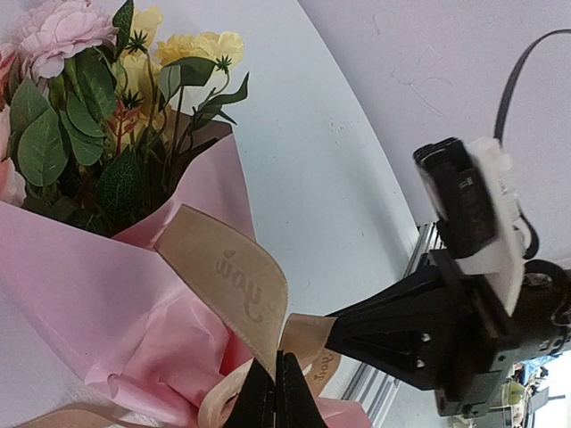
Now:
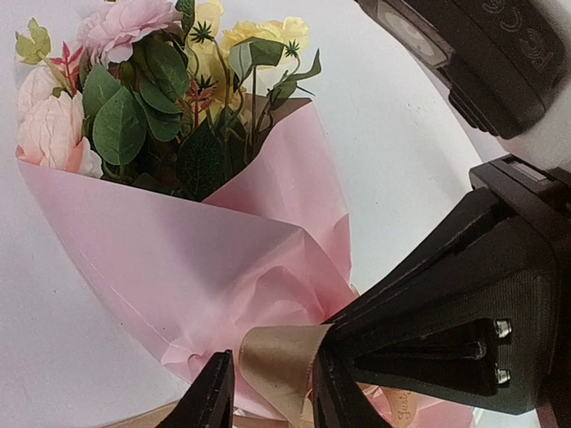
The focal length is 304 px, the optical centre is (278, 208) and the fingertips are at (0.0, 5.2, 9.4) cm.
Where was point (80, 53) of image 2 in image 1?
[12, 60]
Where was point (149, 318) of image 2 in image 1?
[72, 345]
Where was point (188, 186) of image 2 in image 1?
[107, 211]
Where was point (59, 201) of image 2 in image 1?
out of view
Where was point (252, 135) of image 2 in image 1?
[172, 157]
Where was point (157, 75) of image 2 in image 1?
[85, 91]
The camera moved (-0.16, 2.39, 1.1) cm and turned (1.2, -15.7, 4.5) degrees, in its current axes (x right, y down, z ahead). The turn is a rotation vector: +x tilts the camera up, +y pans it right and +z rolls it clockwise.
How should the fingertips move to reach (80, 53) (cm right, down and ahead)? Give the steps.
Match in image 1: (12, 60)
Lens distortion: large, but it has little effect on this depth
Without the rotation = (12, 60) rotated by (-1.2, 15.7, -4.5) degrees = (126, 107)
Disparity in y = 107 - 53 = 54 px
Pixels from centre = 107 - 208 = -101 px
Depth = (focal length * move down - pixels from centre * move ahead) / disparity = (304 * 2.39 - (-101) * 1.1) / 54 = (726.56 - (-111.1)) / 54 = 837.66 / 54 = 15.5 cm
Right of the camera: about -13.2 cm
Down from the camera: about -10.3 cm
Offset = (right, down, depth) - fingertips = (-13.2, -10.3, 15.5) - (0.0, 5.2, 9.4) = (-13.2, -15.5, 6.1) cm
Between the fingers? no
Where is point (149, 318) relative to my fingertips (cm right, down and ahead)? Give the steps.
Match in image 1: (72, 345)
Lens distortion: too large to triangulate
Depth by eye: about 11.8 cm
Right of the camera: about -5.6 cm
Down from the camera: about 4.8 cm
Offset = (right, down, depth) - fingertips = (-5.6, 4.8, 11.8) - (0.0, 5.2, 9.4) = (-5.6, -0.4, 2.4) cm
Between the fingers? no
